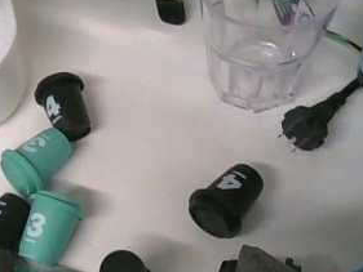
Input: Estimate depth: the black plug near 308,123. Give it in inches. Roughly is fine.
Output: 13 in
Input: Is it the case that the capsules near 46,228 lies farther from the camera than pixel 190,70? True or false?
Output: false
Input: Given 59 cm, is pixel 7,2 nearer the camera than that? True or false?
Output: true
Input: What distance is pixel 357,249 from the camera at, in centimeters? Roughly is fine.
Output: 31 cm
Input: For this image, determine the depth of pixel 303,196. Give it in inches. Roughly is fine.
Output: 13 in
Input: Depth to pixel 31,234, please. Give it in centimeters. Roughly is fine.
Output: 30 cm
